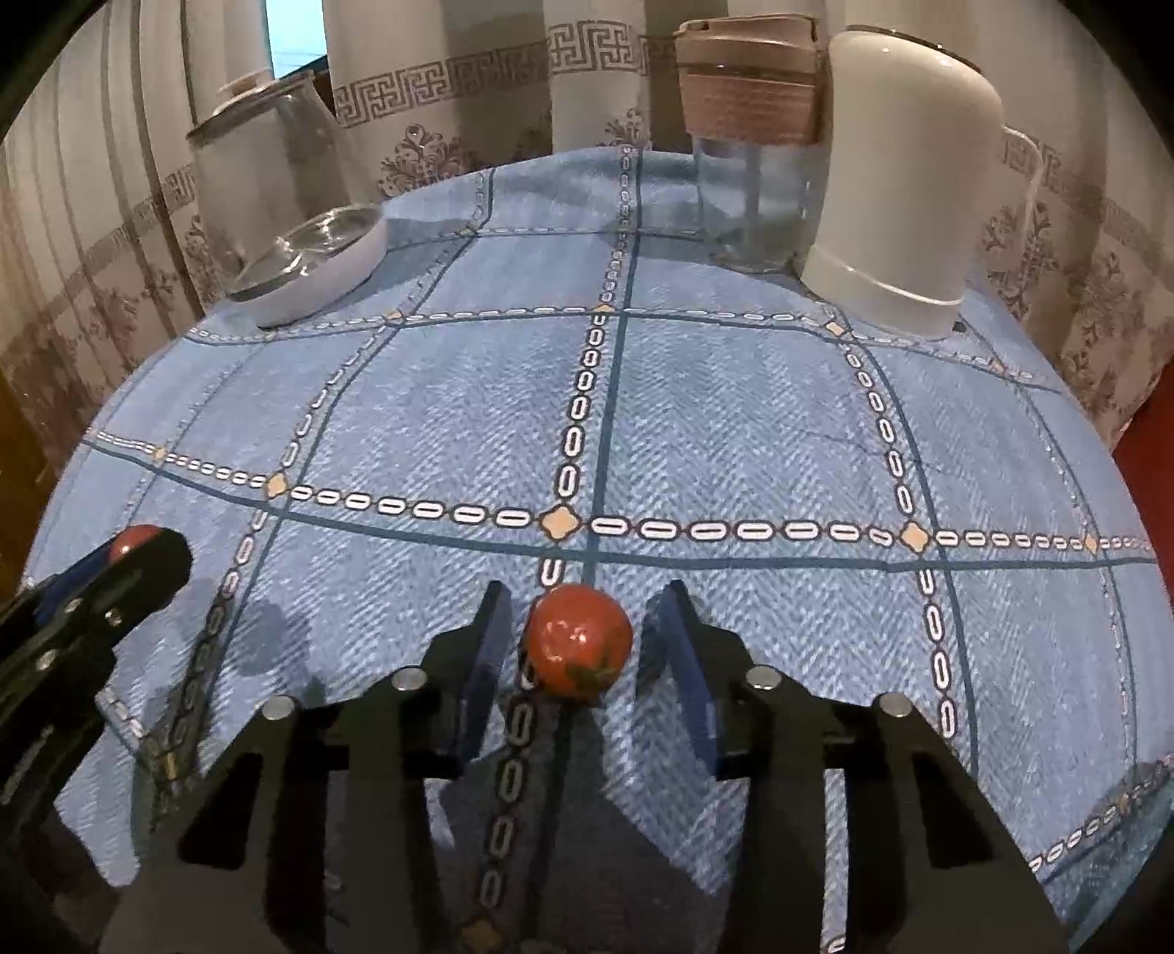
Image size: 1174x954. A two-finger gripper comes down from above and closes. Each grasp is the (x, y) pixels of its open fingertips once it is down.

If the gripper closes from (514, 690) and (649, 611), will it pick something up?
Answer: Yes

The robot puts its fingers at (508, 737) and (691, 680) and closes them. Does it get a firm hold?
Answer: No

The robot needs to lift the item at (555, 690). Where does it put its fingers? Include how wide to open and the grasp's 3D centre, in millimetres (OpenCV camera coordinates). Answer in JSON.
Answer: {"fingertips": [[492, 675], [667, 622]], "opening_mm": 49, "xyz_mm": [0, 45, 113]}

